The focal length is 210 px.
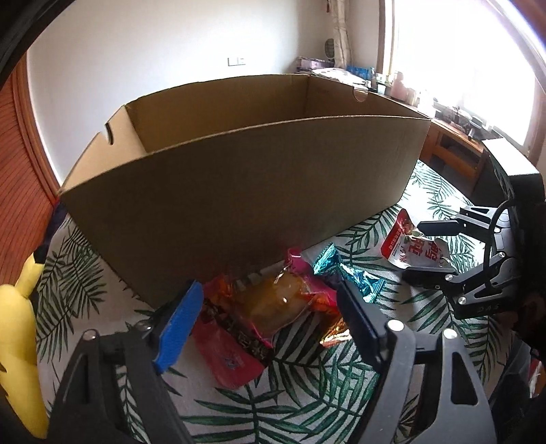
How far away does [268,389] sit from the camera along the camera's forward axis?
0.107 metres

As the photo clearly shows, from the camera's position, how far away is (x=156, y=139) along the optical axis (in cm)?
24.8

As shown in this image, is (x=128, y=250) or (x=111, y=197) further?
(x=128, y=250)

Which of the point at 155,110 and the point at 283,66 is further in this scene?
the point at 283,66

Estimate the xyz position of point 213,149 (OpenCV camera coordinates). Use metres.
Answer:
(-0.024, -0.032, 0.080)

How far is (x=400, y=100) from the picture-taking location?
1130 mm

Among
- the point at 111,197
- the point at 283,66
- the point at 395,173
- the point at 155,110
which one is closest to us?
the point at 111,197

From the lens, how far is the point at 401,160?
0.551 ft

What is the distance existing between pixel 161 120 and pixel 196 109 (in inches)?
2.05

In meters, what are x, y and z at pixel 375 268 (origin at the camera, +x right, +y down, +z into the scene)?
(0.095, 0.038, 0.174)

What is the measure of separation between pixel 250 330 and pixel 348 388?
0.082 metres

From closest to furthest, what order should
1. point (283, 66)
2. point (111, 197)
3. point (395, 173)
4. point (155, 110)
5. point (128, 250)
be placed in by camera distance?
point (111, 197) → point (128, 250) → point (395, 173) → point (155, 110) → point (283, 66)

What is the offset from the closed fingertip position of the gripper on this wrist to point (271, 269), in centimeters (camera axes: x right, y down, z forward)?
(0.0, 0.1, 4.4)

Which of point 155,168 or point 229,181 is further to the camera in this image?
point 229,181

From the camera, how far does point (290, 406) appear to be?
98 millimetres

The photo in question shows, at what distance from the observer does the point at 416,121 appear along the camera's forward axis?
5.37 inches

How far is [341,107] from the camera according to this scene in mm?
262

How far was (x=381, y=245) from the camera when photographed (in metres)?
0.193

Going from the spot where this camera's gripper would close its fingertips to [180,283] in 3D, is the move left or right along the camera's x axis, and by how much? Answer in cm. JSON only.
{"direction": "left", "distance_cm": 6.3}

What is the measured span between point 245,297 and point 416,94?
1.704m

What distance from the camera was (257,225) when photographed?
0.425ft

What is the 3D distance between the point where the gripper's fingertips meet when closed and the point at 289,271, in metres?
0.017

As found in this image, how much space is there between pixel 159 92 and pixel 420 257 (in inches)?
14.47

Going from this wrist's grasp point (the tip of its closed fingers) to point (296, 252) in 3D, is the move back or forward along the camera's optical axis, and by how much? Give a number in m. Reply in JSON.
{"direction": "forward", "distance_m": 0.036}

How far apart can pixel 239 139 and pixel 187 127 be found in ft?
0.770

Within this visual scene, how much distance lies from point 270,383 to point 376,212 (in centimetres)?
20.4

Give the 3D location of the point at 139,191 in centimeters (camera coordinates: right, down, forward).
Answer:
(-5.6, -1.5, 7.5)
